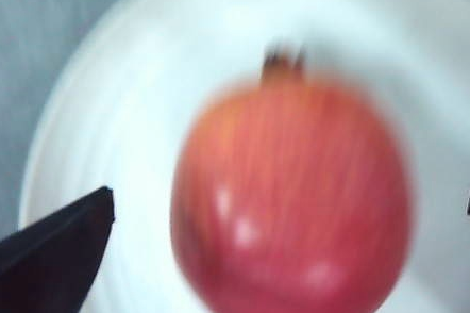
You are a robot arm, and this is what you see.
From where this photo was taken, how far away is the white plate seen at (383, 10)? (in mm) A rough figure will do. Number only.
205
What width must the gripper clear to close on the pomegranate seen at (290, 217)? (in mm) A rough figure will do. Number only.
70
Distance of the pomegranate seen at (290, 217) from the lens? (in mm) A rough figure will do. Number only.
123
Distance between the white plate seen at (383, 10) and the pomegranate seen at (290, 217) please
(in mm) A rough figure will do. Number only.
112
